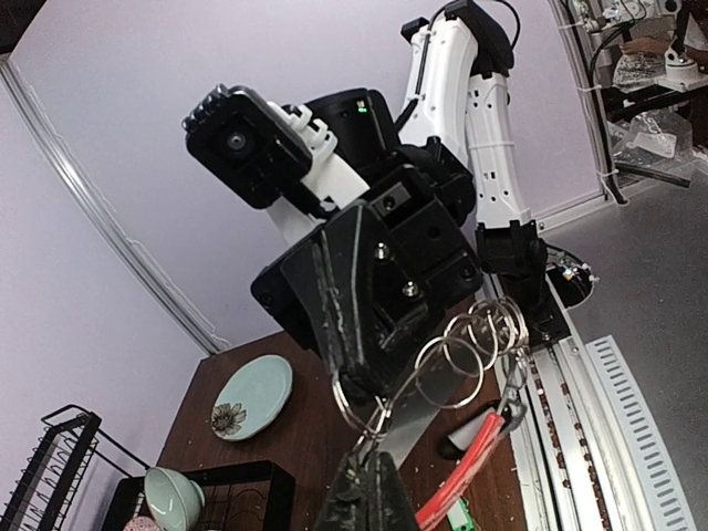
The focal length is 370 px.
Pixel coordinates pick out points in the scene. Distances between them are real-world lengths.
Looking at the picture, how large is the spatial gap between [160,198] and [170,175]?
0.066 meters

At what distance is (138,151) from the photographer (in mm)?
647

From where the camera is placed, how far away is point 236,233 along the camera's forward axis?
0.753 meters

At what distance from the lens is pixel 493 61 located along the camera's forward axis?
1.220ft

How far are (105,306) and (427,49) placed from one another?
0.792 meters

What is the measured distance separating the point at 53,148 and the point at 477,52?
887 millimetres

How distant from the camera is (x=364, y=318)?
11.5 centimetres

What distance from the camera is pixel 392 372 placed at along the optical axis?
4.37 inches

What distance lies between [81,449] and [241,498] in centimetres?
24.2

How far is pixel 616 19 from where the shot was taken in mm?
431

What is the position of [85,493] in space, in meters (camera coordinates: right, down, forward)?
(-0.521, 0.405, 0.476)

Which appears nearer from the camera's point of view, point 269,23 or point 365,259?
point 365,259

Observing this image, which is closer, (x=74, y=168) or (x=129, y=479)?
(x=129, y=479)

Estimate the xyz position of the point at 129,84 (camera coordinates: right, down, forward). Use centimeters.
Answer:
(-46.1, -37.6, 56.4)

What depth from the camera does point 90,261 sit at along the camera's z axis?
2.238 feet

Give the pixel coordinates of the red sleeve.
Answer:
(478,458)

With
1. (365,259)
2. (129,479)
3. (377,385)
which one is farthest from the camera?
(129,479)

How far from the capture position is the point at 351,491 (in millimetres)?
71
